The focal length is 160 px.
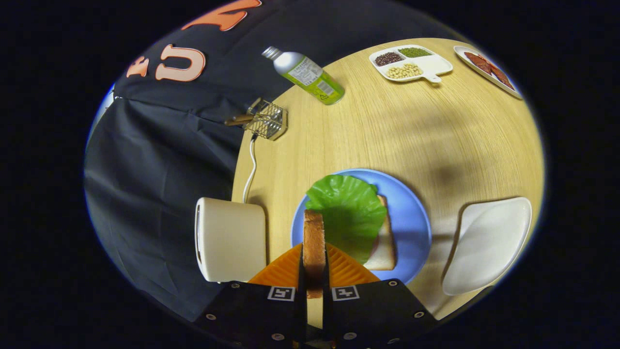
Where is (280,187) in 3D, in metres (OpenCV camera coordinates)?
(-0.075, 0.017, 0.346)

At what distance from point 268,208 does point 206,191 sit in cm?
59.4

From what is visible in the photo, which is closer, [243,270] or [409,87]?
[409,87]

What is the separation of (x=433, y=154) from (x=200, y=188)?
93.7 centimetres

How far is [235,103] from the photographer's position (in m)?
0.714

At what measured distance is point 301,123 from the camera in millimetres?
359

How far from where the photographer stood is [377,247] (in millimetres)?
159

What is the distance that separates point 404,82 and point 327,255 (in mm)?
310

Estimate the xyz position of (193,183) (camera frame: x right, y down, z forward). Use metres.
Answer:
(-0.651, 0.016, 0.670)

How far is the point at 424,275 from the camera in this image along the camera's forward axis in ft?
0.393

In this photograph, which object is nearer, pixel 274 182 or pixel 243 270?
pixel 243 270

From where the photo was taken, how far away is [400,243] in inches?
5.85

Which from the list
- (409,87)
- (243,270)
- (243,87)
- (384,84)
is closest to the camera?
(409,87)

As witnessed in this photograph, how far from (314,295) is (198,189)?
33.76 inches

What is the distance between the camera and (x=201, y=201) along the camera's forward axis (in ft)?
0.824

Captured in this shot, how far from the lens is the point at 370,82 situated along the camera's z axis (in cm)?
24.2

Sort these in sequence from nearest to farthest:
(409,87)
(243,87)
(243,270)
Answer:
(409,87)
(243,270)
(243,87)

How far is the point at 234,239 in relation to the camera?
0.267m

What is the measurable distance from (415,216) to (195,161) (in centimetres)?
100.4

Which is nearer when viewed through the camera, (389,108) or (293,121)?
(389,108)

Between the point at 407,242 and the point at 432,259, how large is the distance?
0.047m

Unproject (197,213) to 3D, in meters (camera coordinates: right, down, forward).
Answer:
(-0.269, 0.085, 0.287)

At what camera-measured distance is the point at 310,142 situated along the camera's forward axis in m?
0.319
